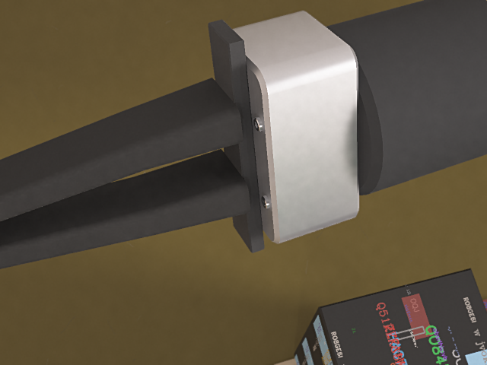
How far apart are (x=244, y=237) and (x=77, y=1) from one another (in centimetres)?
27.6

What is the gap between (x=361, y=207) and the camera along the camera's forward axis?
1.561ft

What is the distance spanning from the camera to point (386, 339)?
31.4 cm

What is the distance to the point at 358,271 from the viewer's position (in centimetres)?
46.2

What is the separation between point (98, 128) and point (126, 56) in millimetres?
245

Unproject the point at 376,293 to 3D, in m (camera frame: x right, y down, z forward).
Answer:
(0.054, 0.045, 0.320)

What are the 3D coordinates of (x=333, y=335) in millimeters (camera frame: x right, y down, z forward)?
(36, 61, 314)

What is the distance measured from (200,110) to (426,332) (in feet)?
0.427

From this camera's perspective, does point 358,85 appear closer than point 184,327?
Yes

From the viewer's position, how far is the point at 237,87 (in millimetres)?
269

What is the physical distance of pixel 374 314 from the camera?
0.317 metres

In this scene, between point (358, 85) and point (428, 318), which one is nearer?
point (358, 85)

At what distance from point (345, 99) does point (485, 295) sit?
9.19 inches

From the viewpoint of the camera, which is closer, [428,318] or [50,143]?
[50,143]

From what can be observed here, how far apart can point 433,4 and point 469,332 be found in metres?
0.131

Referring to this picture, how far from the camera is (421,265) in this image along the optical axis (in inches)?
18.26

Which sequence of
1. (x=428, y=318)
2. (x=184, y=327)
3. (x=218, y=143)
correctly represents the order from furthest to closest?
(x=184, y=327) > (x=428, y=318) > (x=218, y=143)

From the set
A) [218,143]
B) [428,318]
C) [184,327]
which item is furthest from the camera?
[184,327]

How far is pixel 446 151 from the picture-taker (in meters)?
0.292

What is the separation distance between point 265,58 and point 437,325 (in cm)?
13.2

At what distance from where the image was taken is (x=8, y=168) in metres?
0.266

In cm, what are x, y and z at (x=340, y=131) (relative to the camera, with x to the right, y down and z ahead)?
(3.5, -1.8, 28.0)

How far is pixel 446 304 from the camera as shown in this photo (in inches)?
12.56
